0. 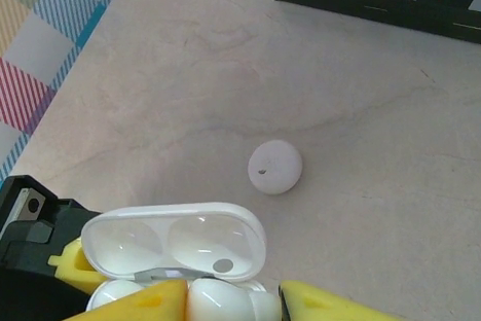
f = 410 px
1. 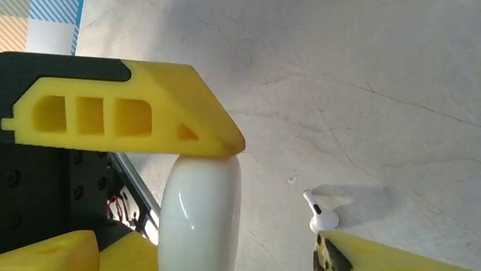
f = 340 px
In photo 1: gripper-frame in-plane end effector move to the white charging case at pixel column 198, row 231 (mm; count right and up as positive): (-2, 10)
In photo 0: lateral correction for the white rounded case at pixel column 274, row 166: right
